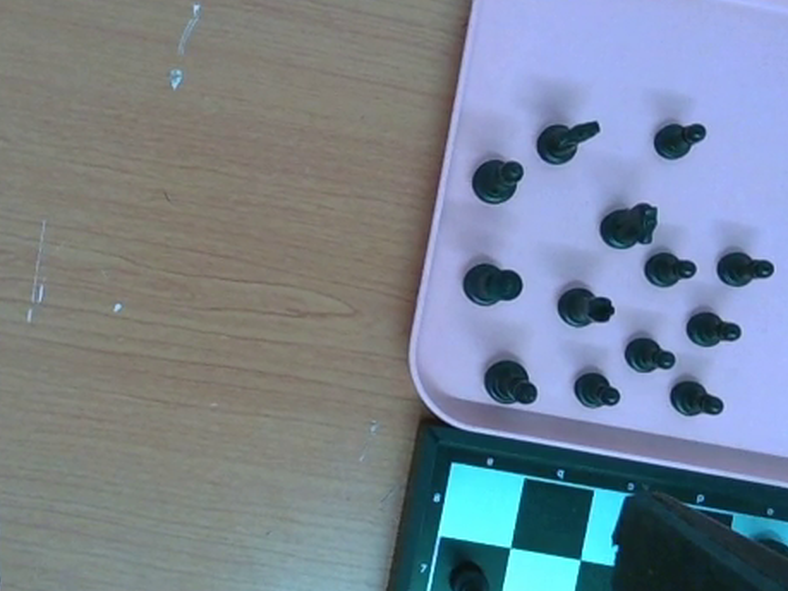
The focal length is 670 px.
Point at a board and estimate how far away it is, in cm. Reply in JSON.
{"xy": [526, 512], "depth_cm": 29.3}
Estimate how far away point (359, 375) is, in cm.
30.8
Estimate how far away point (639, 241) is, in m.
0.286
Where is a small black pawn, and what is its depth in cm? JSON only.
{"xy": [675, 140], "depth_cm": 29.8}
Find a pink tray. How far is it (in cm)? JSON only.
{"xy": [634, 42], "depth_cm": 30.4}
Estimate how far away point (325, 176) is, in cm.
30.7
